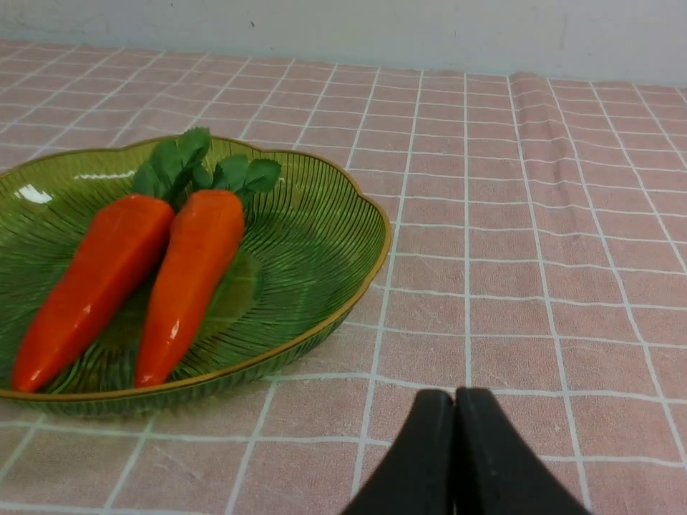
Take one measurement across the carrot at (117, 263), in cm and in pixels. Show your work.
True span ≈ 3.8 cm
Edges: (81, 242), (144, 279)
Apparent span = √((144 - 81)² + (279 - 242)²) = 73 px
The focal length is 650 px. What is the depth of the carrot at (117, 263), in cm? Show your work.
Distance = focal length × true span / apparent span = 650 × 3.8 / 73 = 33.8 cm
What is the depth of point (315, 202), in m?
0.425
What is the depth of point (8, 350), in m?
0.321
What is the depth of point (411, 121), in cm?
59.1
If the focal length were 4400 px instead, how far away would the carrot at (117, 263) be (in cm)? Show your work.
Distance = focal length × true span / apparent span = 4400 × 3.8 / 73 = 229.0 cm
